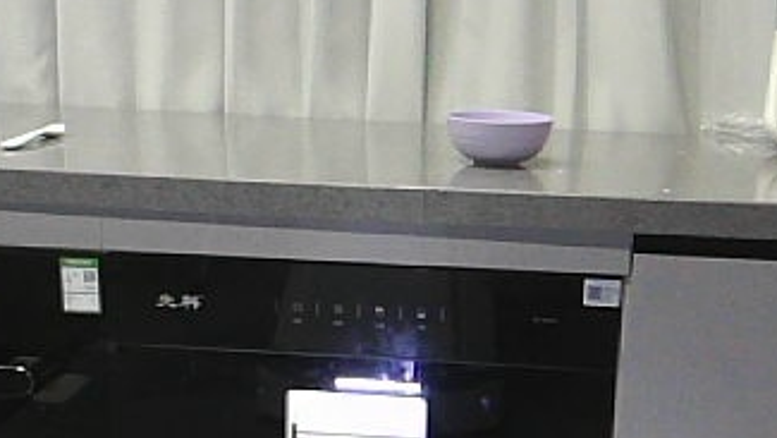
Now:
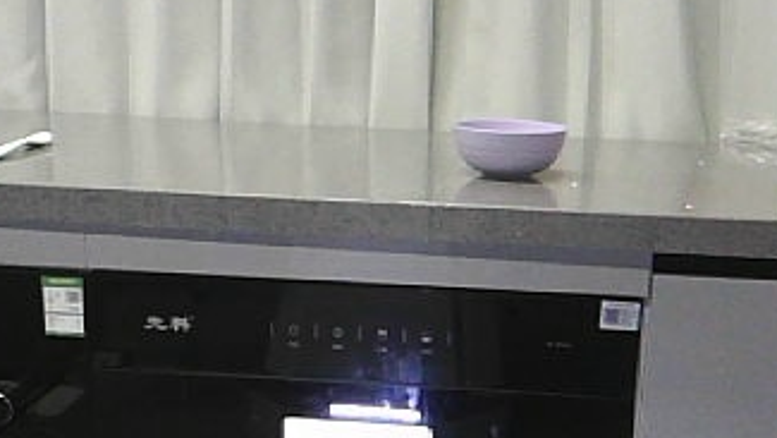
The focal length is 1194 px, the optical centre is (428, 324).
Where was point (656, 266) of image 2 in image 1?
[636, 246]
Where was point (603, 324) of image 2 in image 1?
[587, 301]
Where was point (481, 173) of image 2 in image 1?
[473, 161]
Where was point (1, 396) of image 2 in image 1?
[22, 369]
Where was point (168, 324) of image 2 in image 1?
[179, 302]
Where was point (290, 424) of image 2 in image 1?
[294, 396]
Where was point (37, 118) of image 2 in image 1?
[47, 111]
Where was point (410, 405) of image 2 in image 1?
[406, 378]
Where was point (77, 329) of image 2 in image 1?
[93, 307]
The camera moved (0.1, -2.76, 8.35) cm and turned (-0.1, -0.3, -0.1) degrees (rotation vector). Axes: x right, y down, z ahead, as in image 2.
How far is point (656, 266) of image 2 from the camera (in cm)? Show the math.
Same point in image 1: (636, 246)
Lens distortion: small
With the camera's turn undone = (636, 246) rotated by (0.1, 0.3, 0.1) degrees = (643, 244)
Shift in y = 244 - 266 = -22 px
Pixels from centre = 244 - 324 = -80 px
Depth = (focal length × move down - pixels from centre × move ahead) / shift = (1194 × (-2.76) - (-80) × 8.35) / (-22) = (-3295.44 - (-668)) / (-22) = -2627.44 / (-22) = 119.4 cm
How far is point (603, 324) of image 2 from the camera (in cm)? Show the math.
Same point in image 1: (587, 301)
Lens distortion: small
With the camera's turn undone = (587, 301) rotated by (0.1, 0.3, 0.1) degrees = (593, 299)
Shift in y = 299 - 324 = -25 px
Pixels from centre = 299 - 324 = -25 px
Depth = (focal length × move down - pixels from centre × move ahead) / shift = (1194 × (-2.76) - (-25) × 8.35) / (-25) = (-3295.44 - (-208.75)) / (-25) = -3086.69 / (-25) = 123.5 cm
